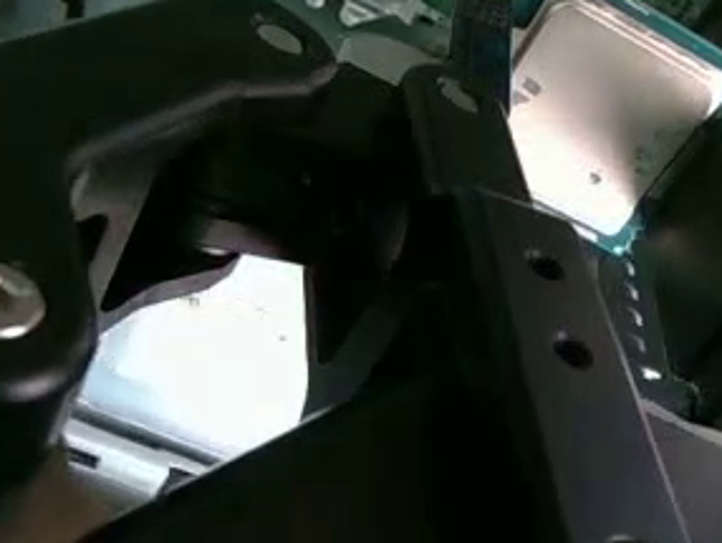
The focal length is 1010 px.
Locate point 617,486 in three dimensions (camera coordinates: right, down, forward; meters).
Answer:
(0.019, 0.016, 0.071)

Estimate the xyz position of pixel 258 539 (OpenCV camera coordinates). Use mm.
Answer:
(-6, 18, 68)

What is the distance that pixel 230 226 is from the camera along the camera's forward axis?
110 millimetres

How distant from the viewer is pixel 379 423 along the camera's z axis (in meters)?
0.080

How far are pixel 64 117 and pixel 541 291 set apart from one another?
0.140 feet

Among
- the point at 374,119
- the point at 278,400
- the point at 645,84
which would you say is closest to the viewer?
the point at 374,119

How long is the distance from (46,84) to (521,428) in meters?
0.050

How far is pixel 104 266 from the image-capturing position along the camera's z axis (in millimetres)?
98

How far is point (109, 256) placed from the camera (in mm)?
98

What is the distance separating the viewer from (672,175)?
152mm

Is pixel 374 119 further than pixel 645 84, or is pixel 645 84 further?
pixel 645 84

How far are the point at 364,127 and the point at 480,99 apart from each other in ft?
0.046

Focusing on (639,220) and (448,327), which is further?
(639,220)

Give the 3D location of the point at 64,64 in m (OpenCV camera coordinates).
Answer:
(-0.026, -0.018, 0.094)

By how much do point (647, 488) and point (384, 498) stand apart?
0.77 inches

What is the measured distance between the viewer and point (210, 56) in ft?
0.339

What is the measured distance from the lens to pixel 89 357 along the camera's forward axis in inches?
2.84

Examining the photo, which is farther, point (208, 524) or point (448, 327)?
point (448, 327)

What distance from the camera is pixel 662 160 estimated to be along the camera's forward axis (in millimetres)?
151

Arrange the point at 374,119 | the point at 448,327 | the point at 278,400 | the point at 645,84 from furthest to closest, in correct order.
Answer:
the point at 278,400 > the point at 645,84 > the point at 374,119 > the point at 448,327

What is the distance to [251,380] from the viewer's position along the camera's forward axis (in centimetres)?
26.5
